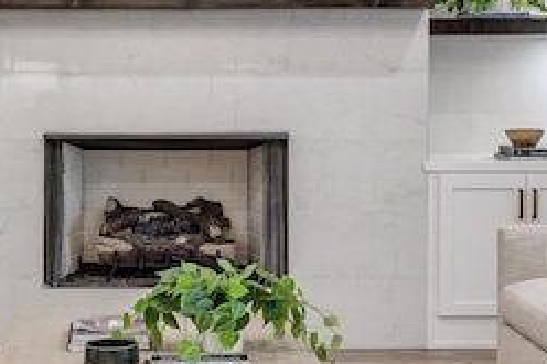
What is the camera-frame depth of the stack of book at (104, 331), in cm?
363.0
